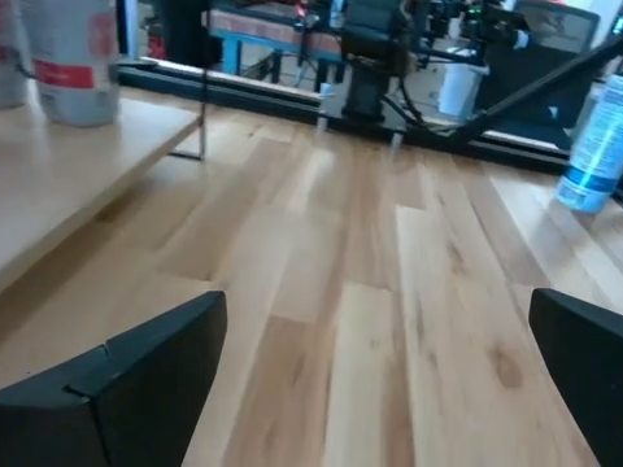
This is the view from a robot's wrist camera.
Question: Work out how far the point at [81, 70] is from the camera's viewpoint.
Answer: 33.0 cm

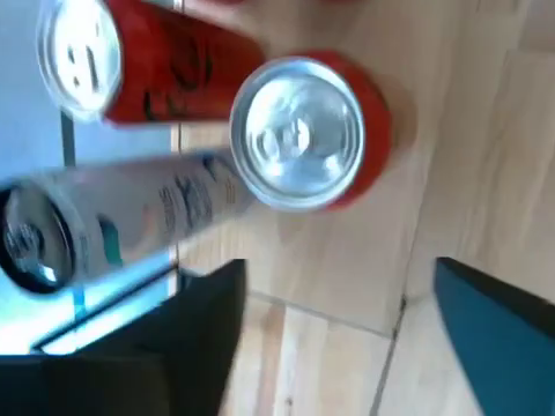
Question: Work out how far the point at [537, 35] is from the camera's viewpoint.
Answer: 22.6 cm

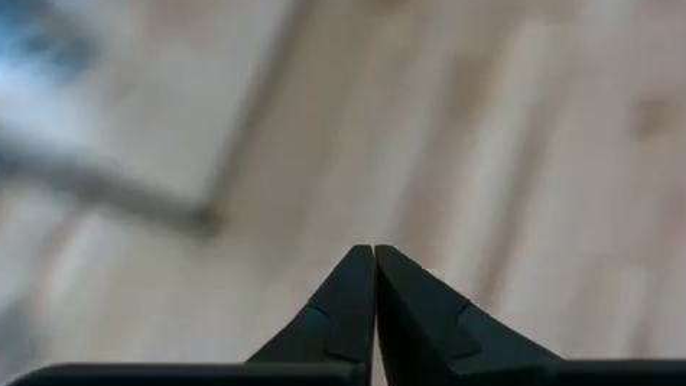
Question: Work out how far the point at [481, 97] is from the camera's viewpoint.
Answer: 35.8 cm

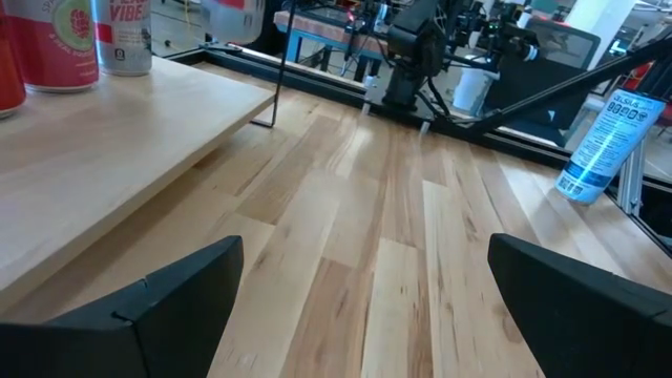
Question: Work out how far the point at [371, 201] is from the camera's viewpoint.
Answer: 35.7 cm

